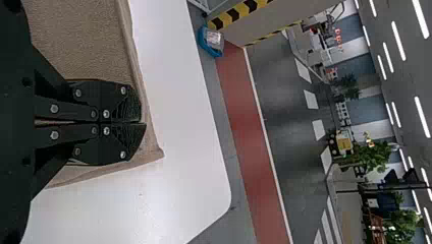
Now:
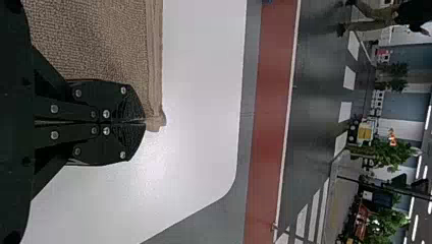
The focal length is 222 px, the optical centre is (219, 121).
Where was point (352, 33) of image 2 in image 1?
[297, 62]
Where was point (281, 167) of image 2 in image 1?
[279, 198]
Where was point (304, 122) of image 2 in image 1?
[285, 149]
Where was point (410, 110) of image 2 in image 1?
[373, 111]
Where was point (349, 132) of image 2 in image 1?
[331, 147]
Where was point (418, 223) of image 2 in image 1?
[429, 215]
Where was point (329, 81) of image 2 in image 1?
[294, 107]
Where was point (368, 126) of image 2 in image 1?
[344, 136]
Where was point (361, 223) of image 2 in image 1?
[379, 234]
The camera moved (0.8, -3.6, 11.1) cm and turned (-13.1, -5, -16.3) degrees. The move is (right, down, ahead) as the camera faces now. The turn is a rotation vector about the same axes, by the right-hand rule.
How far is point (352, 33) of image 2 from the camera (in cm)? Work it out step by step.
In image 1: (297, 62)
Lens distortion: small
With the camera's turn undone = (297, 62) rotated by (13.1, 5, 16.3) degrees = (350, 32)
Disparity in x = 350 - 352 = -2 px, too small to triangulate
Depth: about 581.3 cm
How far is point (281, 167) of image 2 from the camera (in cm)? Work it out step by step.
In image 1: (279, 198)
Lens distortion: small
With the camera's turn undone = (279, 198) rotated by (13.1, 5, 16.3) degrees = (280, 162)
Disparity in y = 162 - 167 = -5 px, too small to triangulate
Depth: about 286.4 cm
